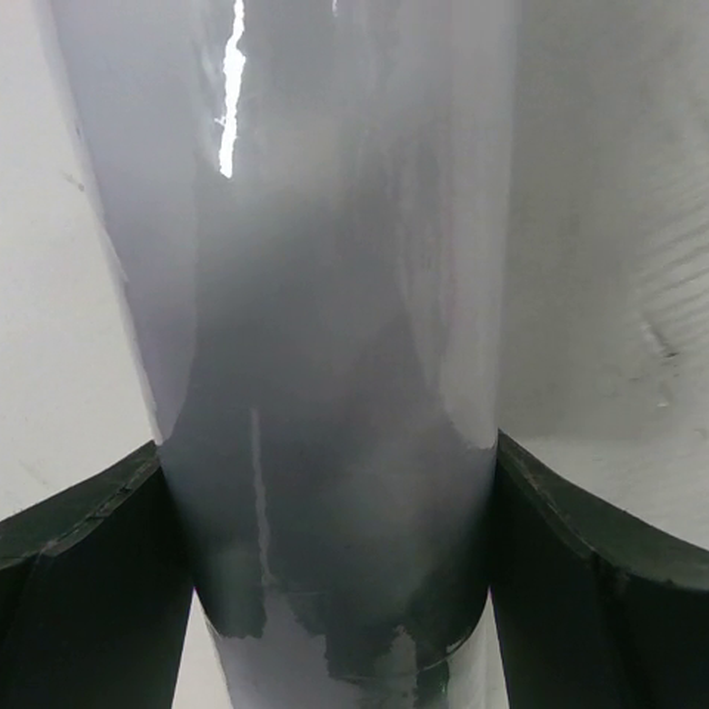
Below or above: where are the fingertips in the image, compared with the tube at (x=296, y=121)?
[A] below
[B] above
A
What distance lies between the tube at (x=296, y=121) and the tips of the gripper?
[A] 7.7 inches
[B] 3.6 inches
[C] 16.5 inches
B
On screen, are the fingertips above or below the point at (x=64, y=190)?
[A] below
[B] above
A
